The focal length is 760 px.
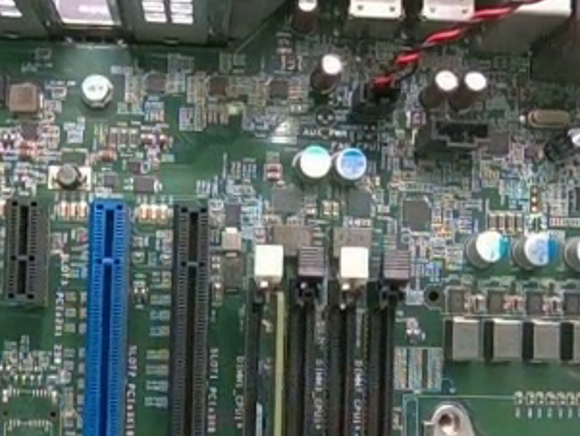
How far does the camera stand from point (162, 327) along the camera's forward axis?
190 millimetres

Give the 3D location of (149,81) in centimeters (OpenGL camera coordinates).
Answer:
(-3.6, 3.5, -19.7)

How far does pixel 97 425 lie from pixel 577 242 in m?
0.128

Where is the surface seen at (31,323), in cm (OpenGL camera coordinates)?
(-6.5, -2.7, -18.6)

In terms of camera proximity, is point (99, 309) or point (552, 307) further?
point (552, 307)

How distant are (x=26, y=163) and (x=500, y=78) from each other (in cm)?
12.6

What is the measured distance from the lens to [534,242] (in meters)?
0.196

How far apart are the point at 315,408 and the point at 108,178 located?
3.09 inches

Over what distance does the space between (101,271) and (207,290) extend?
0.027 m

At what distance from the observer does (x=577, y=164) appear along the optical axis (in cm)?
20.8

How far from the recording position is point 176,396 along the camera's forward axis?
0.186 metres

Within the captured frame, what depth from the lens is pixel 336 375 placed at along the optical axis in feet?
0.628

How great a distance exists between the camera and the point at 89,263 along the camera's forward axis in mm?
183

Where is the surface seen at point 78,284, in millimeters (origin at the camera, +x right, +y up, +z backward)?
(-54, -17, -189)

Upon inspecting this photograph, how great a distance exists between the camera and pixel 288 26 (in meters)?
0.203

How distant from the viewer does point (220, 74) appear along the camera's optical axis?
20.0cm

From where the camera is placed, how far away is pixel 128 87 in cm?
19.7

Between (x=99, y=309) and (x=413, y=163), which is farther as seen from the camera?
(x=413, y=163)

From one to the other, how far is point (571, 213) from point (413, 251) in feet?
0.143
